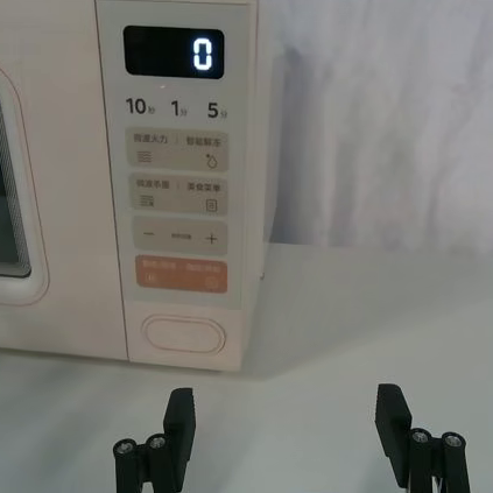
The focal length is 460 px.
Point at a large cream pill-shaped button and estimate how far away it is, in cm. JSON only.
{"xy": [190, 335], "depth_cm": 30.7}
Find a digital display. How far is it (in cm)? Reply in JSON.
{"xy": [156, 51], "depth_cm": 23.4}
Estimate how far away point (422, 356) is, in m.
0.369
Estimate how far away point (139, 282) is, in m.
0.294
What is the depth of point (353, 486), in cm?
25.8
